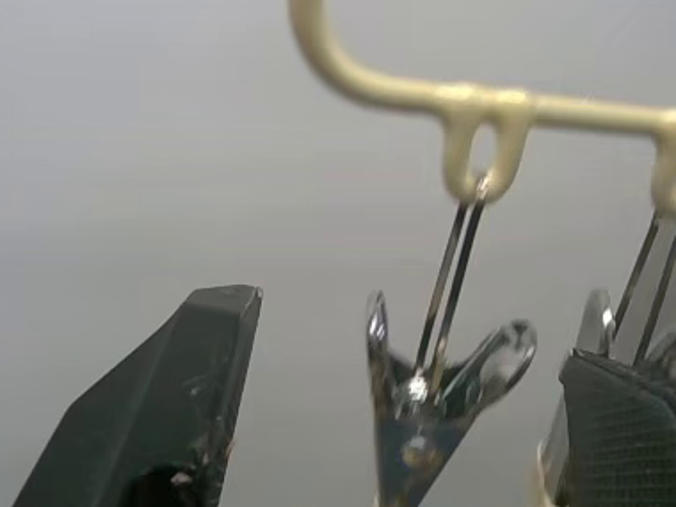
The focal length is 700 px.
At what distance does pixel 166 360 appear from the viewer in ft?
0.250

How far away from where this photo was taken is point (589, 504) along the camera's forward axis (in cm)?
8.8

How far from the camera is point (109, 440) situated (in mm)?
66

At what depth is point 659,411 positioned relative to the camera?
7.9cm

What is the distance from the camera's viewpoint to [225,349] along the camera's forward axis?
3.07 inches

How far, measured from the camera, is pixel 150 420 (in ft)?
0.221

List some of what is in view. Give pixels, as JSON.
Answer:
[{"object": "end clip", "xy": [420, 413]}]

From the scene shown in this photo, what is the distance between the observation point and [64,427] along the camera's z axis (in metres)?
0.068

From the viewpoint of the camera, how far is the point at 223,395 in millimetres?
72
